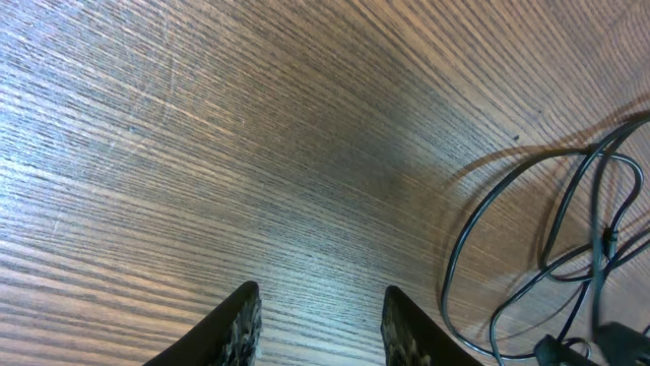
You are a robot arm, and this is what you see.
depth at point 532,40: 13.3 centimetres.
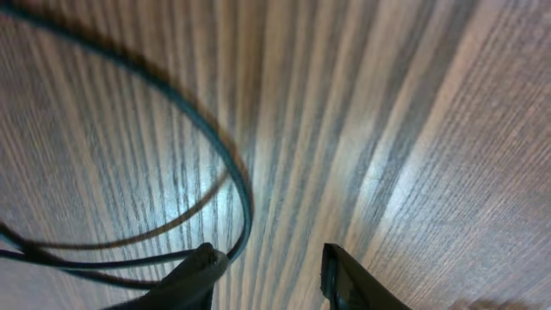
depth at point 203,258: 8.1 centimetres.
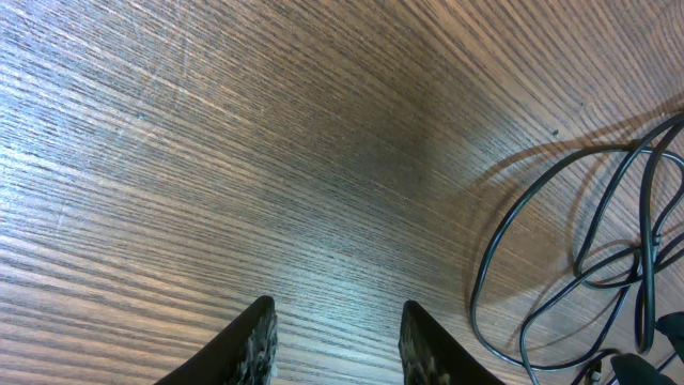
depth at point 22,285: 11.2 centimetres.
